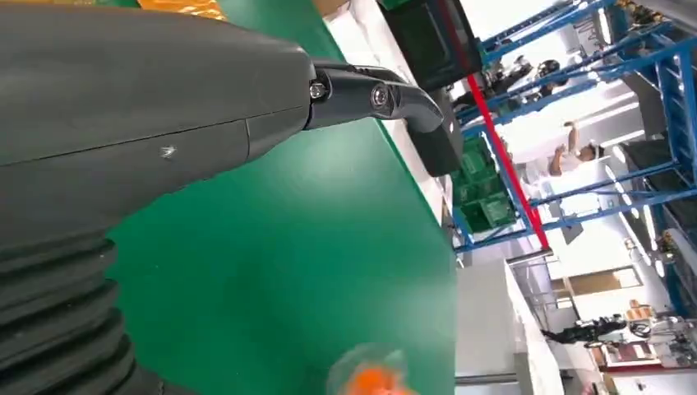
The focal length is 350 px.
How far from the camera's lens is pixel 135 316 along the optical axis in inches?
10.19

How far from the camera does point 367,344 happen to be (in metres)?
0.52

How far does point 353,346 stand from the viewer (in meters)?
0.48
